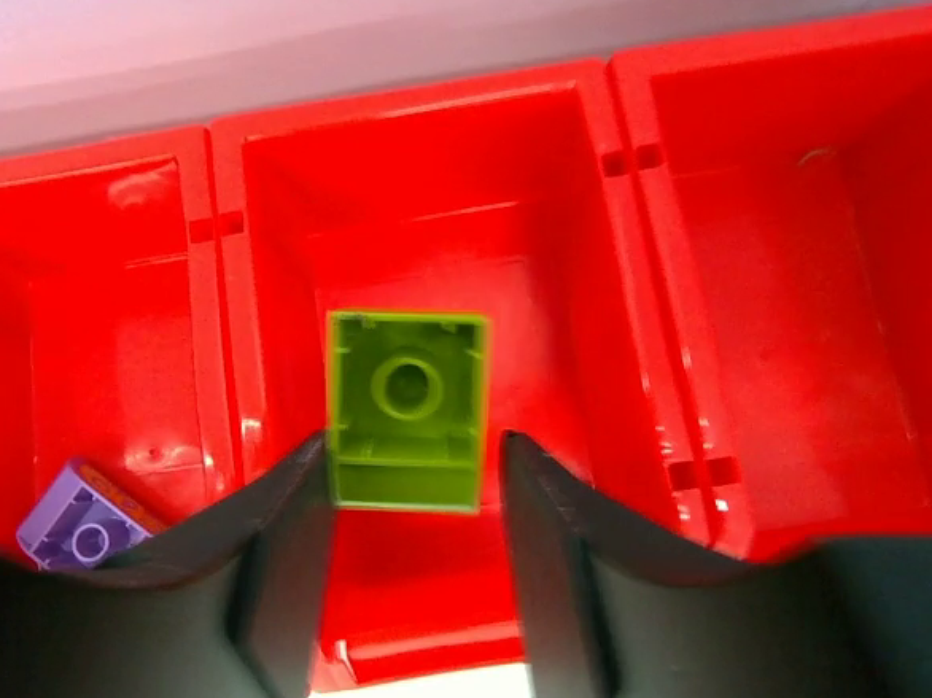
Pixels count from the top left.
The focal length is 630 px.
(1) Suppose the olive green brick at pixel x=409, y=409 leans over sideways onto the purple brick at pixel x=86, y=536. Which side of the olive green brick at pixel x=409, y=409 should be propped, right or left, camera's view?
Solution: left
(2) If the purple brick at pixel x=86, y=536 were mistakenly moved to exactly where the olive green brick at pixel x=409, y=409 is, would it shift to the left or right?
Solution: right
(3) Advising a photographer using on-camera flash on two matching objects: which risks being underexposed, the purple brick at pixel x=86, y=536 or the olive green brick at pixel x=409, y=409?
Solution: the purple brick
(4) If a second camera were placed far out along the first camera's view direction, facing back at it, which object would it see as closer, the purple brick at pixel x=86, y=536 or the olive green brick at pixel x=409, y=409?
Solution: the purple brick
